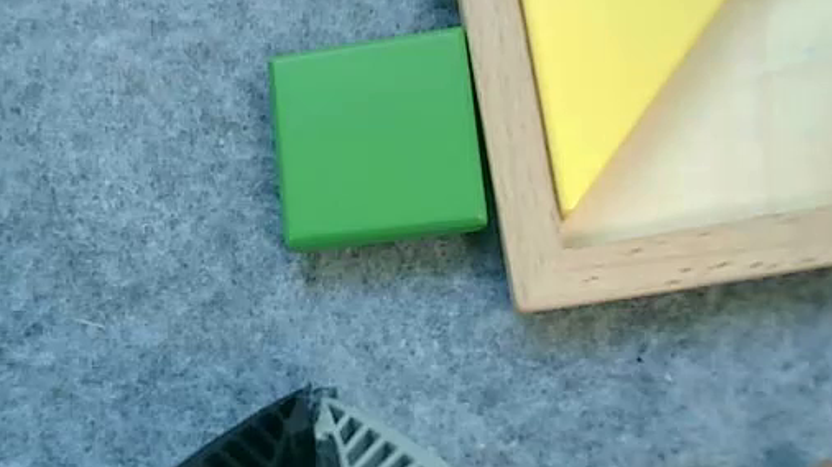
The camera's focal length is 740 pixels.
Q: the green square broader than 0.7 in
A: Yes.
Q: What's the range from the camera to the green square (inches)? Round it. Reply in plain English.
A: In camera coordinates, the green square has a depth of 5 in.
